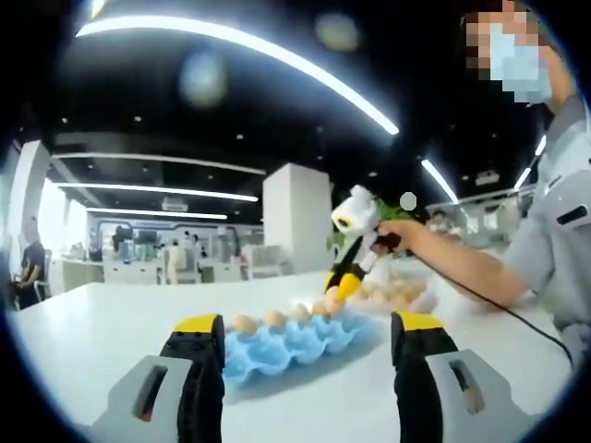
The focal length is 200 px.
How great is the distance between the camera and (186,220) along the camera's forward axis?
15.827 ft

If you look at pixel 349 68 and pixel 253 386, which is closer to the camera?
pixel 253 386

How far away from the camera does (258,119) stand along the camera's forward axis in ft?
8.514

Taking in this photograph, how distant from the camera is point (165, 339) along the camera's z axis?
0.233m

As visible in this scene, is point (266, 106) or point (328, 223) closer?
point (266, 106)

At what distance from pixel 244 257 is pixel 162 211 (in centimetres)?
390.5

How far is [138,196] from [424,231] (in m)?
6.173

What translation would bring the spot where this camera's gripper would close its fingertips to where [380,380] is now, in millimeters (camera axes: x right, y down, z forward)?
(85, 118, 26)

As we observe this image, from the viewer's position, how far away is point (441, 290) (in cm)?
45.5

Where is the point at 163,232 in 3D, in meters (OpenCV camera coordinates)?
(-3.904, 0.192, 4.448)

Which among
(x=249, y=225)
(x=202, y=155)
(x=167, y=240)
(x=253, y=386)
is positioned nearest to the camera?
(x=253, y=386)

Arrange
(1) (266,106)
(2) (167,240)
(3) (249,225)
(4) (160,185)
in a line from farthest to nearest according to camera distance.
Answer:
(3) (249,225), (2) (167,240), (4) (160,185), (1) (266,106)

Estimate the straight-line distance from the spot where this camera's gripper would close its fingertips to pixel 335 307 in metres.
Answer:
0.204

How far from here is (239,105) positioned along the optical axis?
7.408ft

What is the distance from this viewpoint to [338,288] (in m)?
0.311

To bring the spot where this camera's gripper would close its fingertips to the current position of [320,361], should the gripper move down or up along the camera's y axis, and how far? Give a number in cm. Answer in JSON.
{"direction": "down", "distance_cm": 12.9}

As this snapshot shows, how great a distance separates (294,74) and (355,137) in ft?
5.604

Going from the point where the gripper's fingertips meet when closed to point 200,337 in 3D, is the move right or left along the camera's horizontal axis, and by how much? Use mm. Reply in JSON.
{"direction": "left", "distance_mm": 47}

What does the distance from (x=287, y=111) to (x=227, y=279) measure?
8.290 ft

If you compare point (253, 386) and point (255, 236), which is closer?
point (253, 386)

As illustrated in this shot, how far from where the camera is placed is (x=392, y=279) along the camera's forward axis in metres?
0.782

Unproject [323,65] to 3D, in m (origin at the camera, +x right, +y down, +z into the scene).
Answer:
(0.188, -1.568, 1.462)

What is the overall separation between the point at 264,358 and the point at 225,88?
2731mm

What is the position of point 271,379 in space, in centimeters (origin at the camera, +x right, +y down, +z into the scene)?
(-3.8, 17.7, 17.2)

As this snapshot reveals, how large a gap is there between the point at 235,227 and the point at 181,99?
4.404 metres

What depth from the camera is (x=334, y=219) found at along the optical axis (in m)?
0.363

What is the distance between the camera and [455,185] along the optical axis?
15.484ft
